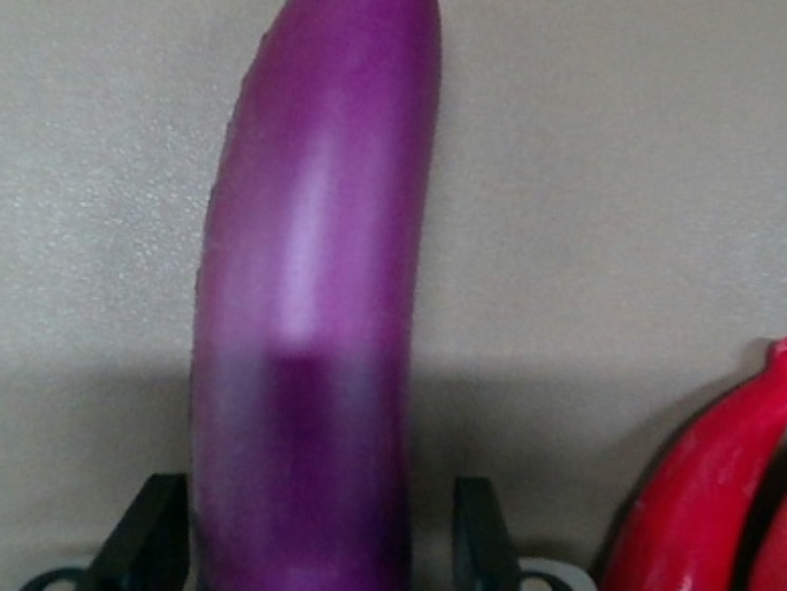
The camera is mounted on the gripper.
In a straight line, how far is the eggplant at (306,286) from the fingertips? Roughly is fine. 7 cm
